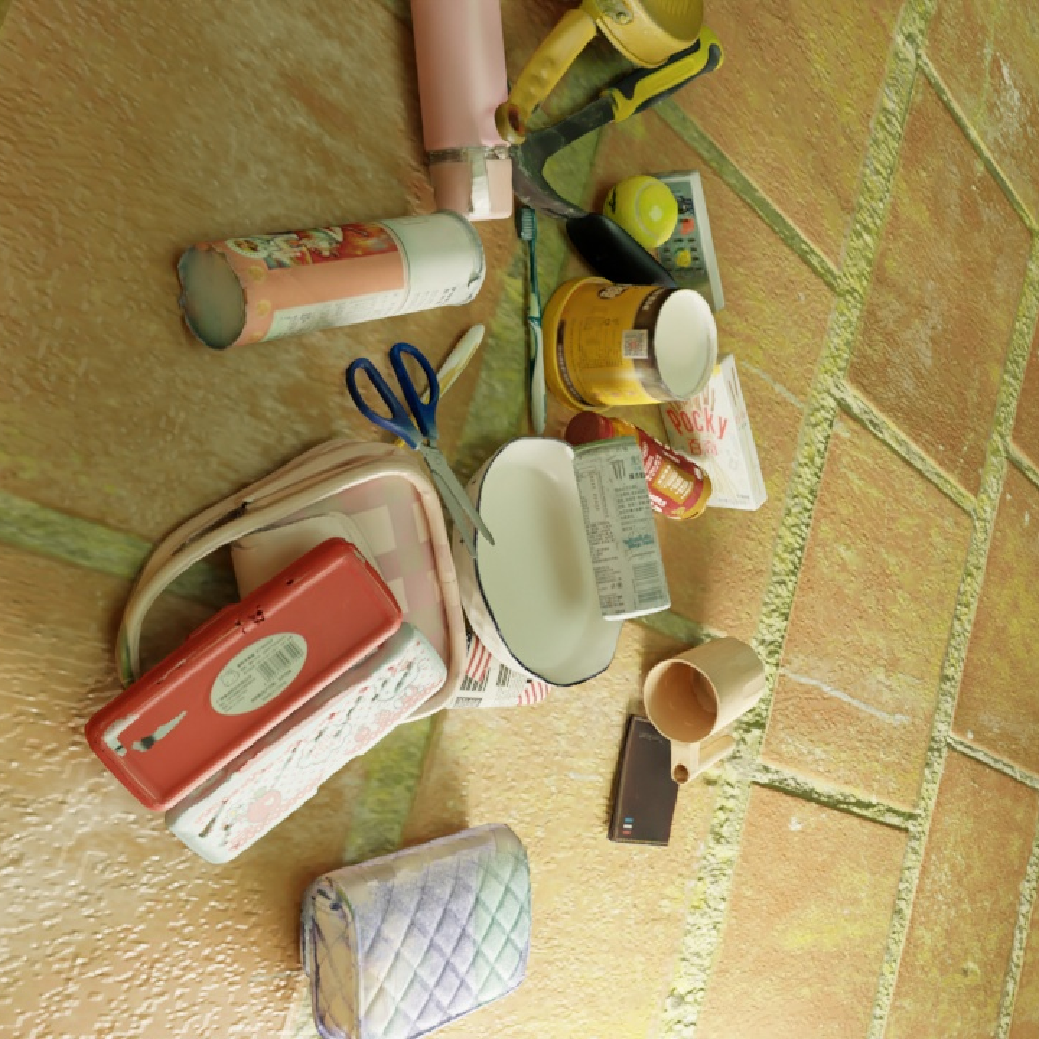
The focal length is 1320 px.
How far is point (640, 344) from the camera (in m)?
1.071
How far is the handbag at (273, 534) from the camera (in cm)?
89.3
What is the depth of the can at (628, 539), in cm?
109.2
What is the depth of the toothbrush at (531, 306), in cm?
109.9
